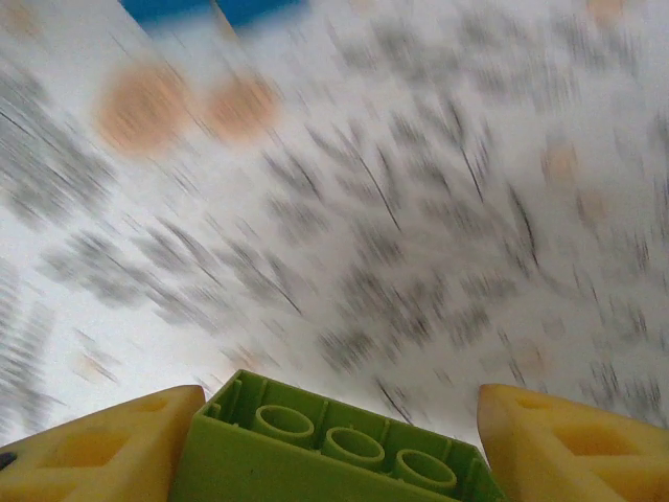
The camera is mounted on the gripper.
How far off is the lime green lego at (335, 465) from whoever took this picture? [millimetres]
66 mm or so.
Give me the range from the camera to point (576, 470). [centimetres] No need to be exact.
Its depth is about 6 cm.
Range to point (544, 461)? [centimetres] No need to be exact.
About 6 cm from the camera.
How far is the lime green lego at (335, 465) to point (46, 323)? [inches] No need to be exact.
roughly 6 in
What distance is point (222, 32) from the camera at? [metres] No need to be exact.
That's 0.17 m.
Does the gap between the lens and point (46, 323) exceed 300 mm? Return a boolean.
false
